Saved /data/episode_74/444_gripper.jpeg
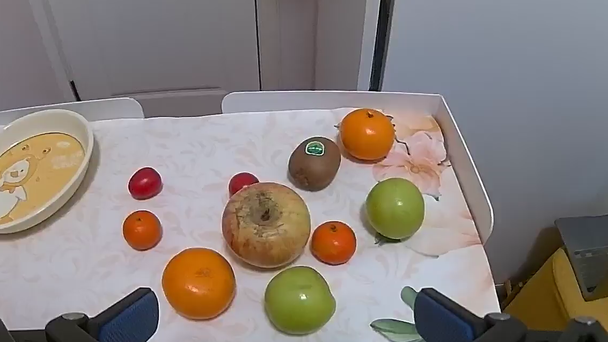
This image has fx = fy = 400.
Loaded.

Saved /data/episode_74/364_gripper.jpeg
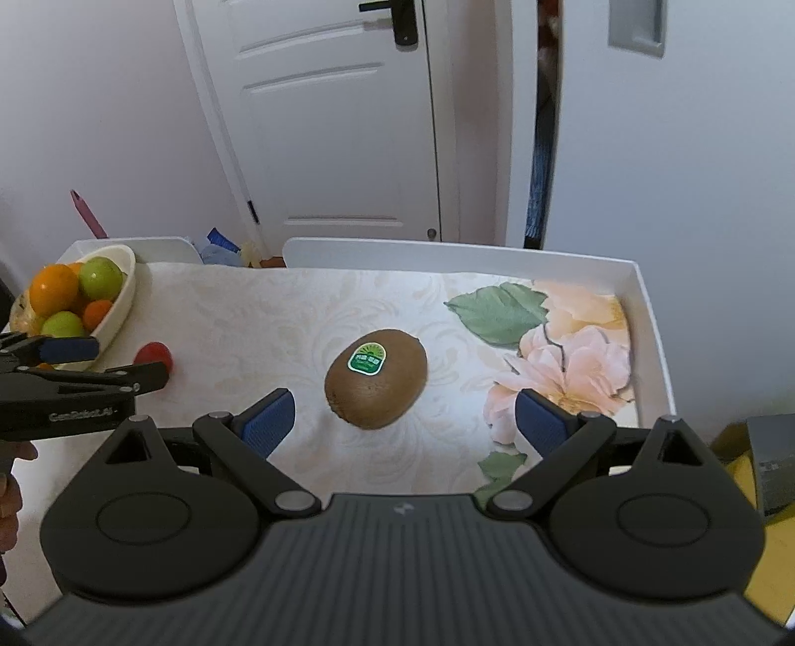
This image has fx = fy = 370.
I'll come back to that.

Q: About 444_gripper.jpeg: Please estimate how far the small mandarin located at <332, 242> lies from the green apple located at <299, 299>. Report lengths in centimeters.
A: 7.1cm or so.
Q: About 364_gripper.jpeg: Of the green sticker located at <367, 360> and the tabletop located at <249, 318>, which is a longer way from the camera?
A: The tabletop is further.
